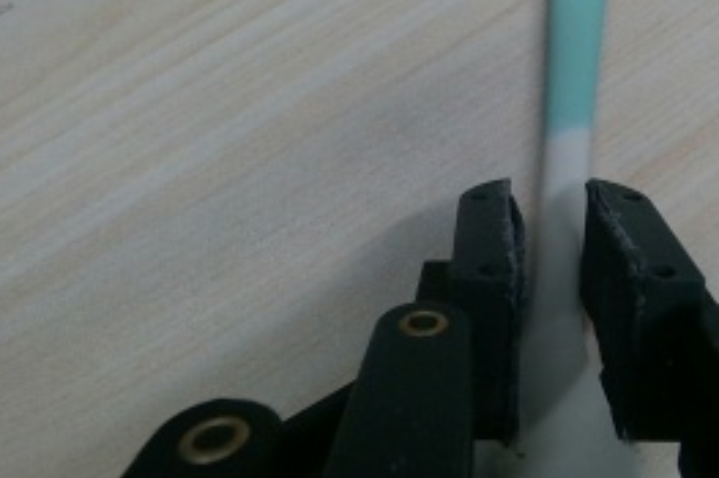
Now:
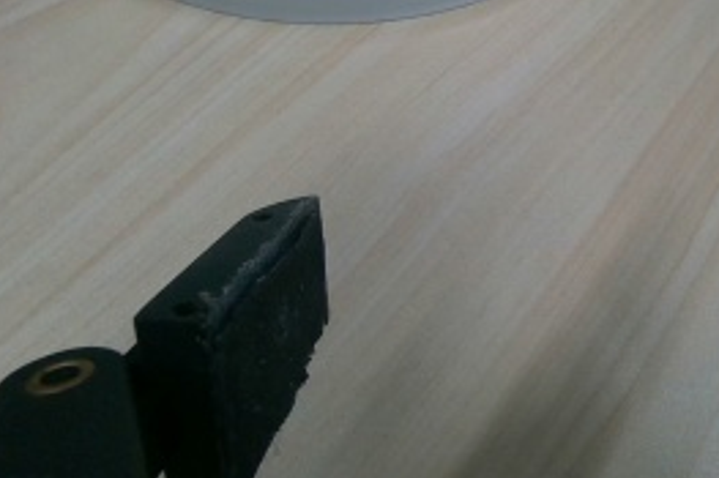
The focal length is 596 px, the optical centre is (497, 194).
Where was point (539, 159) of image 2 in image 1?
out of view
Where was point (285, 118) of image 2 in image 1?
out of view
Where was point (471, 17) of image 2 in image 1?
out of view
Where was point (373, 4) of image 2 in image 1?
out of view
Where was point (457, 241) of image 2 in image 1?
out of view
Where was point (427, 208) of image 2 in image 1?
out of view
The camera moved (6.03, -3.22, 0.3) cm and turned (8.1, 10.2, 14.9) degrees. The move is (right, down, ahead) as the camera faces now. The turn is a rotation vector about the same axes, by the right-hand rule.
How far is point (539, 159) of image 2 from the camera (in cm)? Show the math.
Same point in image 1: out of view, so can't triangulate
Estimated depth ≈ 15.8 cm
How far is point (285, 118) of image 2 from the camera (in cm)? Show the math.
Same point in image 1: out of view, so can't triangulate
Estimated depth ≈ 15.5 cm
